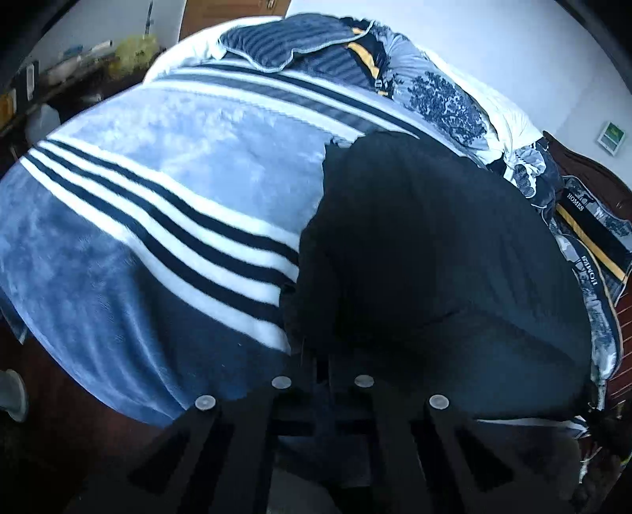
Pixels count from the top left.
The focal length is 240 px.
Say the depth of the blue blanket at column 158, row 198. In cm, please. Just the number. 17.6
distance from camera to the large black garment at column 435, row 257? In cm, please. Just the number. 18.1
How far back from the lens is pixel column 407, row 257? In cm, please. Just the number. 17.7
